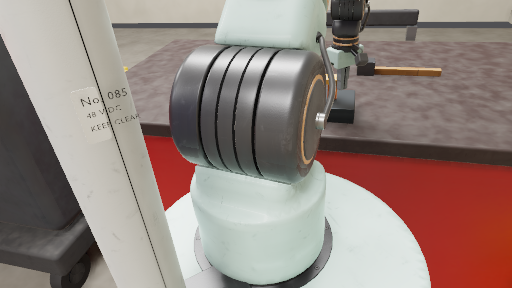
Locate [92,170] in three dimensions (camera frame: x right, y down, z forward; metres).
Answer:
(-0.096, 0.016, 0.199)

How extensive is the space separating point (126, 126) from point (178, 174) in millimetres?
957

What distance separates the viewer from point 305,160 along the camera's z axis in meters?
0.306

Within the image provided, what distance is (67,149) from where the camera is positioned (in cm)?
19.1

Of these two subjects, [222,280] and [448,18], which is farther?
[448,18]

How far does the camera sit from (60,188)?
4.725ft

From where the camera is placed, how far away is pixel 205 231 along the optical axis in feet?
1.177

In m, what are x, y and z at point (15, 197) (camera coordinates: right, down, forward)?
(-0.994, 0.221, 1.402)

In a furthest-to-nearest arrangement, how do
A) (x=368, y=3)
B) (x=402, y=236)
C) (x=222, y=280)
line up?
(x=368, y=3) → (x=402, y=236) → (x=222, y=280)

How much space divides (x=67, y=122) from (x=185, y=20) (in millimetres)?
6420

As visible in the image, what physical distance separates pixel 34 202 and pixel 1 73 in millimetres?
535

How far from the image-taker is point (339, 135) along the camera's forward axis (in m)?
0.893

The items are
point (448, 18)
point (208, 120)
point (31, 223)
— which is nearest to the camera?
point (208, 120)

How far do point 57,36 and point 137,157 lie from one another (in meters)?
0.083

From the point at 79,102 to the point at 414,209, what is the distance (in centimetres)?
98.8

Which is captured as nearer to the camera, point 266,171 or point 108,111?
point 108,111

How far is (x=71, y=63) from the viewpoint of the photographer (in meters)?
0.167

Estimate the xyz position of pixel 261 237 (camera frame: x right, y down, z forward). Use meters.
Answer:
(0.005, 0.089, 0.324)

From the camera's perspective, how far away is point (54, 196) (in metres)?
1.416

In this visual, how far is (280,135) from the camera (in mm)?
264

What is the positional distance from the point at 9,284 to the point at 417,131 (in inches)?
75.38

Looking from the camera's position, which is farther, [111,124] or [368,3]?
[368,3]

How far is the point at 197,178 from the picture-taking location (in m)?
0.344
